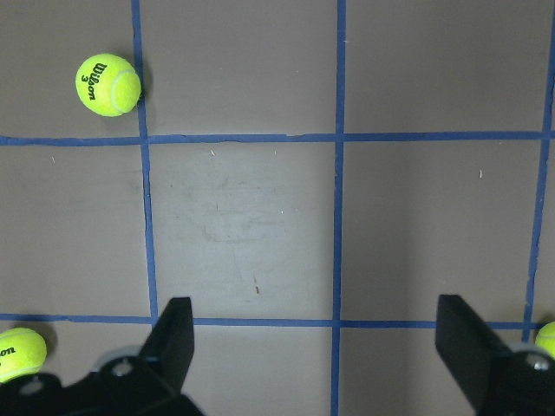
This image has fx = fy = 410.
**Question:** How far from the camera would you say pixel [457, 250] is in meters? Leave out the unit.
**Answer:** 0.496

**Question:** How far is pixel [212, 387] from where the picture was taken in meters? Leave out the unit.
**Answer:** 0.544

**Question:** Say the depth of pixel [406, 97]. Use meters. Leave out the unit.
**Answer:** 0.470

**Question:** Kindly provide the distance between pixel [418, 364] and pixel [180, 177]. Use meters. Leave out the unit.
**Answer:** 0.385

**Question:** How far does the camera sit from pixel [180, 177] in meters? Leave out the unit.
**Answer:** 0.500

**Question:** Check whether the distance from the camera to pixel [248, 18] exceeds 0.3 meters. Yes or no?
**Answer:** yes

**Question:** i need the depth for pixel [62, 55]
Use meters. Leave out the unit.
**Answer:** 0.483

